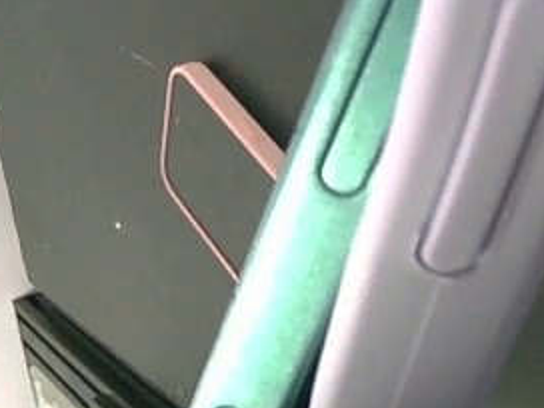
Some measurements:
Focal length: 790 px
Straight-line distance, pixel (293, 257) to pixel (169, 43), in cm?
33.4 cm.
Straight-line distance, pixel (23, 143) to pixel (495, 207), in cm?
62.4 cm.
Straight-line distance, pixel (133, 209) to pixel (191, 357), in cm?
9.3 cm.
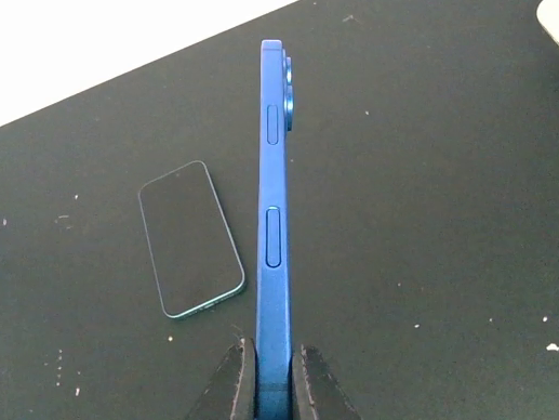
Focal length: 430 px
Straight-line distance, pixel (420, 285) to pixel (220, 302), in cm?
15.0 cm.
Straight-line distance, pixel (305, 366) to pixel (362, 56), in cm?
42.8 cm.
Straight-line distance, pixel (217, 167) to pixel (58, 350), in cm?
21.1 cm.
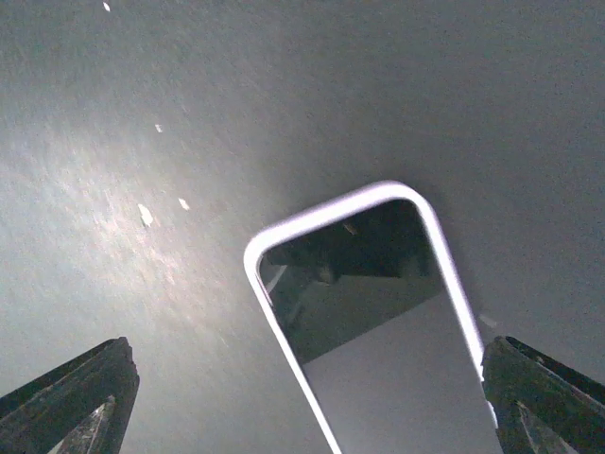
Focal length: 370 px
Straight-line distance, pixel (520, 383) to pixel (489, 59), in cm?
11.2 cm.
Straight-line distance, pixel (299, 360) to pixel (432, 327), in cm?
6.2 cm.
Straight-line distance, pixel (216, 96) to pixel (512, 151), in cm?
11.6 cm.
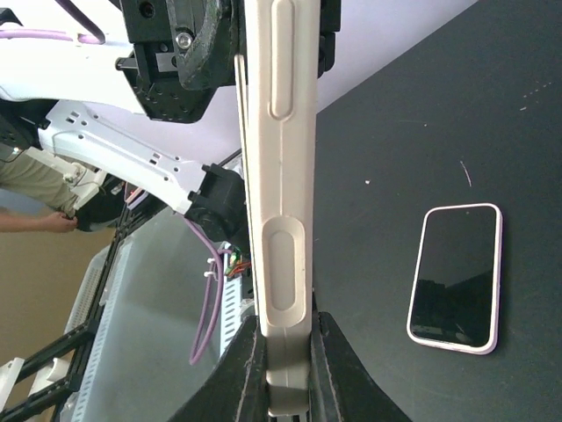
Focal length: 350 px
Straight-line distance, pixel (457, 308) to pixel (448, 76), in cm?
36.2 cm.
Straight-line distance, pixel (84, 170) to pixel (34, 332), in cm?
64.3 cm.
Straight-line distance, pixel (243, 221) to pixel (341, 142), in cm?
22.7 cm.
